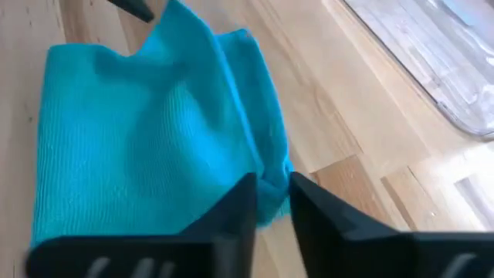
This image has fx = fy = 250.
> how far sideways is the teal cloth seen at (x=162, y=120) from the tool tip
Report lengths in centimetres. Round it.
Around 7 cm left.
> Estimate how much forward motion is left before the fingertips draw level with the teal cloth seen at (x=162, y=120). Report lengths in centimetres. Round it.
I'd say 6 cm.
